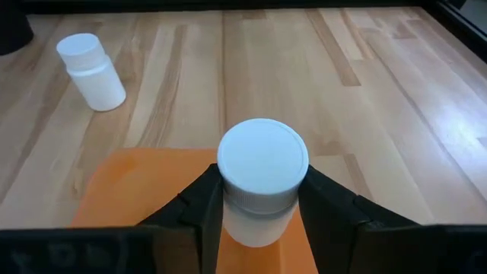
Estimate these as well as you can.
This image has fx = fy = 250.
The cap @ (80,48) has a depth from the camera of 22 centimetres.
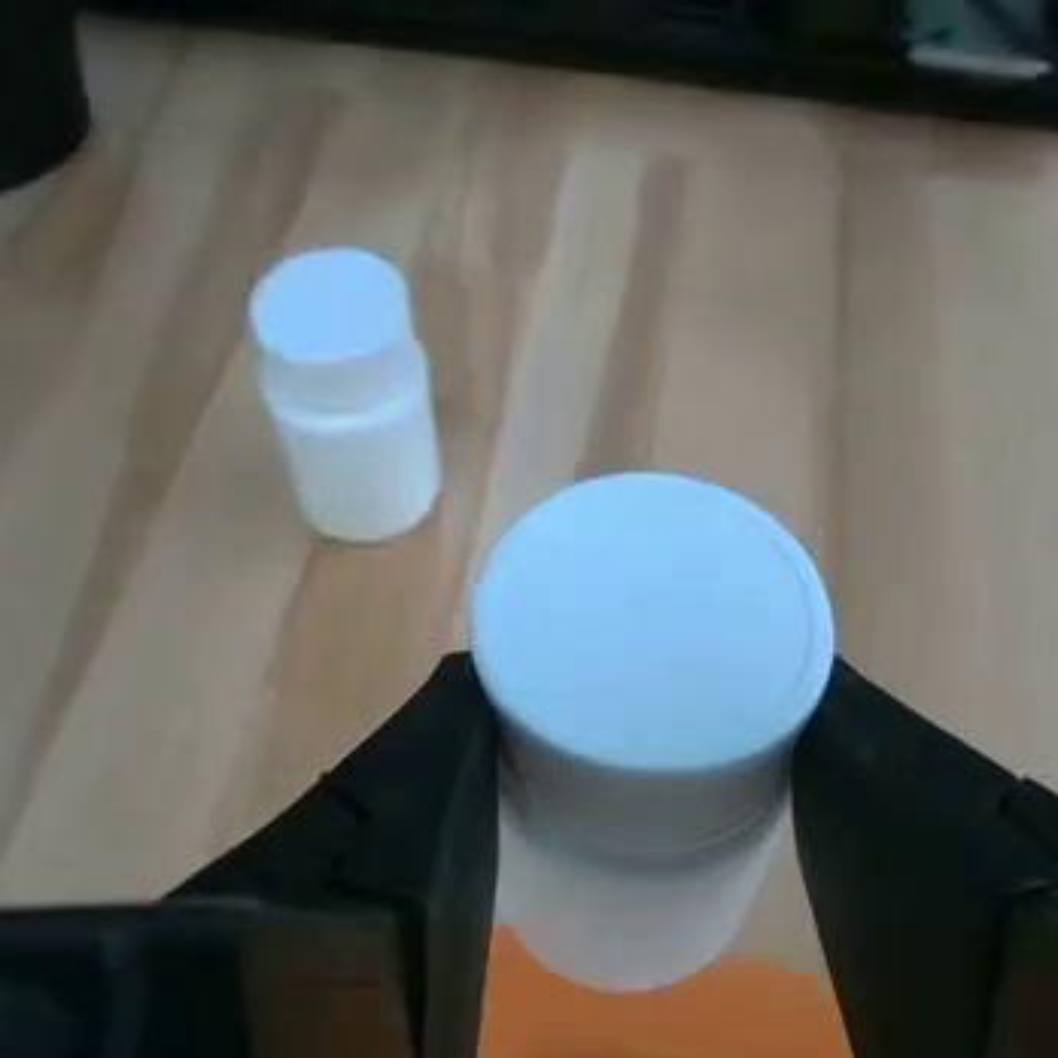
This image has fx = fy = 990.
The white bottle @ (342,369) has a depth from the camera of 21 centimetres.
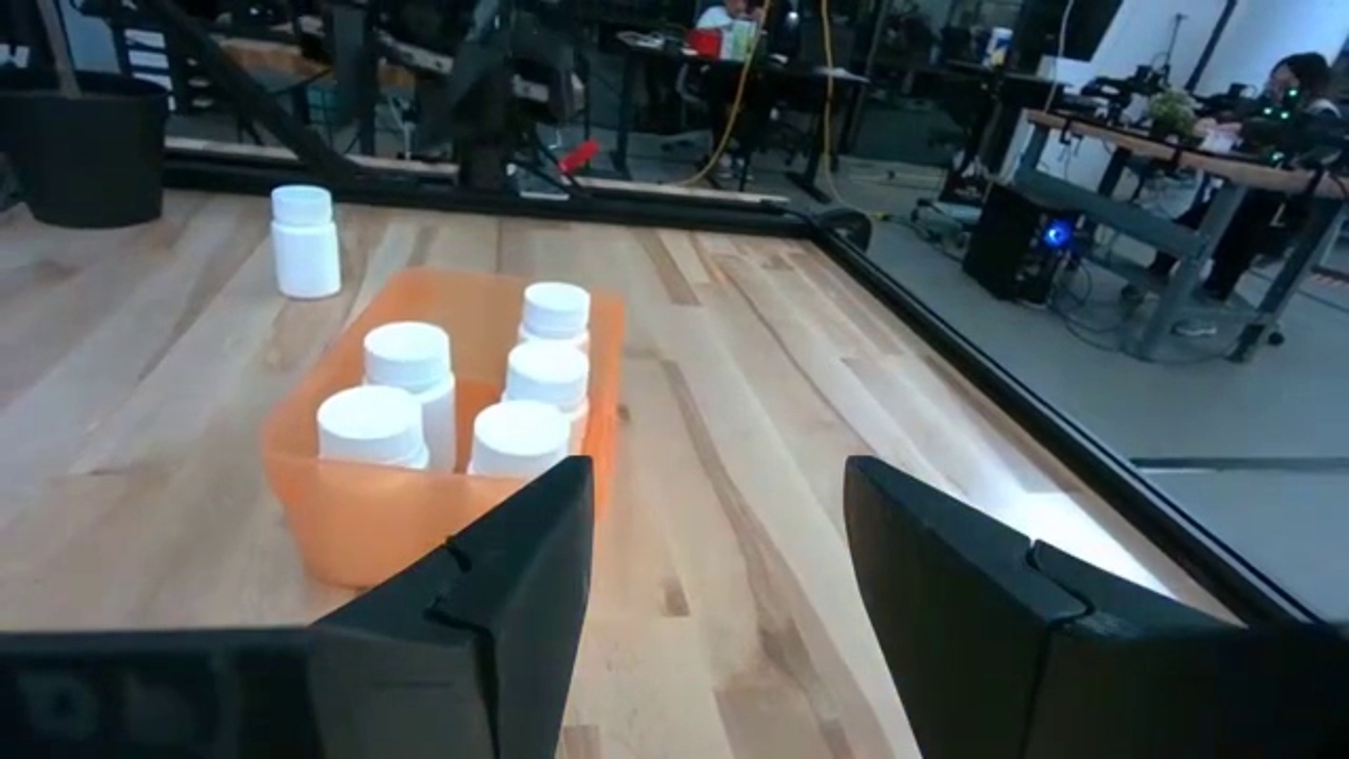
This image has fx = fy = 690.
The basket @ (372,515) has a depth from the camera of 24 centimetres.
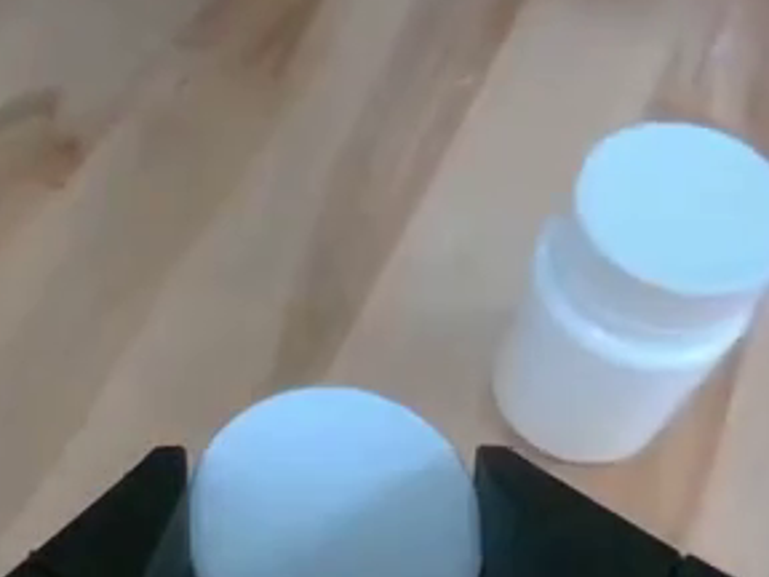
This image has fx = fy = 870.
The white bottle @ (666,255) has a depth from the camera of 14 centimetres.
